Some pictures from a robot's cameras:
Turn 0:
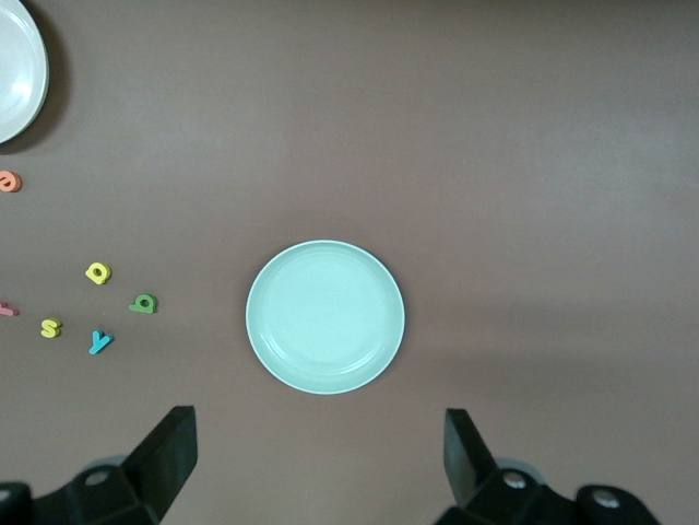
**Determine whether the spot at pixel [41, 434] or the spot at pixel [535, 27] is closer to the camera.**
The spot at pixel [535, 27].

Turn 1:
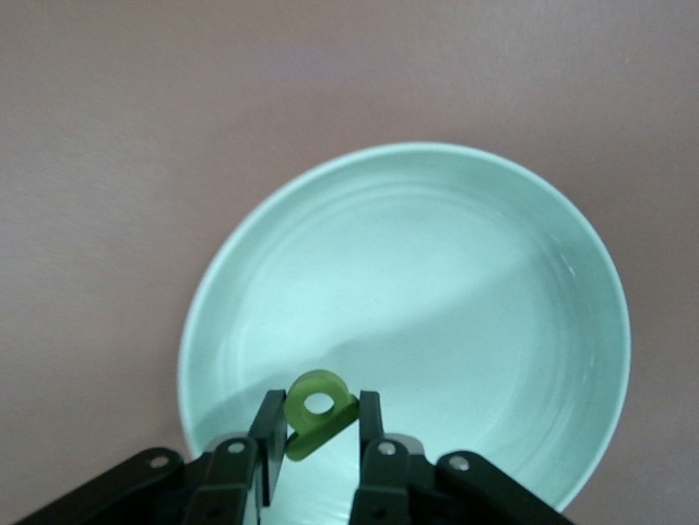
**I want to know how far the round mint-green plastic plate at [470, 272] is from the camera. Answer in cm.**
~19.9 centimeters.

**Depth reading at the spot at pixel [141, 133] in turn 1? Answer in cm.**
~17.8 centimeters.

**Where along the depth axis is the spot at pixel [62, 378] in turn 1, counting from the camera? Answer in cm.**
~18.8 centimeters.

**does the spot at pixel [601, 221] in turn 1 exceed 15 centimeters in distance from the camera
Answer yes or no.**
Yes.

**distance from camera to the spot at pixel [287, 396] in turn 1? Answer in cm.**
~15.1 centimeters.

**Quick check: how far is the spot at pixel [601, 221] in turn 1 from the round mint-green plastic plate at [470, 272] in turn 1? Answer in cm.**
~7.5 centimeters.

